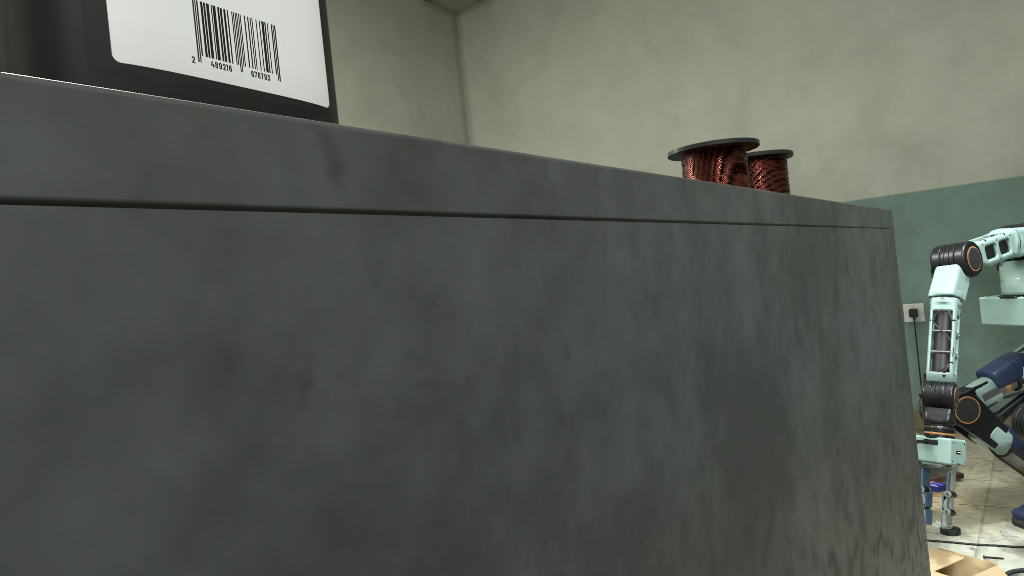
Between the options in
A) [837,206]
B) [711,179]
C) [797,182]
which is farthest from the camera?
[797,182]

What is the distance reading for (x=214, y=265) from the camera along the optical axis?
15.8 centimetres

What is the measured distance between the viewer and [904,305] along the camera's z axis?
11.094ft

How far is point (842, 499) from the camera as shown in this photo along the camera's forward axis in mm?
580

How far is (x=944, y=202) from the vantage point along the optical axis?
3.275 metres

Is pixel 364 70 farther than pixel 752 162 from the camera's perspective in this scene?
Yes

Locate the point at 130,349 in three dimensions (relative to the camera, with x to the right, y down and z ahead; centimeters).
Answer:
(-7.4, 1.2, 14.2)

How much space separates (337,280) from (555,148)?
4343 mm

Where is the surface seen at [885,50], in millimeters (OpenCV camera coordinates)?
(1715, -1091, 3374)

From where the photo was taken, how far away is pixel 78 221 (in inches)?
5.36

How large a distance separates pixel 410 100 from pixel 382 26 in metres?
0.441

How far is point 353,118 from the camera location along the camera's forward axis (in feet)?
13.160

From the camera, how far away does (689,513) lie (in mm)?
344

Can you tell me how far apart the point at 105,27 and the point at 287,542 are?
0.512ft

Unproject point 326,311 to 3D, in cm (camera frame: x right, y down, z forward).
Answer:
(-4.6, 0.6, 18.1)

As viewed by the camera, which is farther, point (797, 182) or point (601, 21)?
point (601, 21)

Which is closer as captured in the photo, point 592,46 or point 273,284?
point 273,284

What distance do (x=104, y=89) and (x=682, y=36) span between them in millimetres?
4128

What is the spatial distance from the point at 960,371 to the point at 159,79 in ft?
12.261

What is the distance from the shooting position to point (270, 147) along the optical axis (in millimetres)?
172

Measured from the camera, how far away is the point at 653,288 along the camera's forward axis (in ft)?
1.095

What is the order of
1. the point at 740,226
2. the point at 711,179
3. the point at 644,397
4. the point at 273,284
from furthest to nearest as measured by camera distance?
the point at 711,179, the point at 740,226, the point at 644,397, the point at 273,284

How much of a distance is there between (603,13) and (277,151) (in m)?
4.342
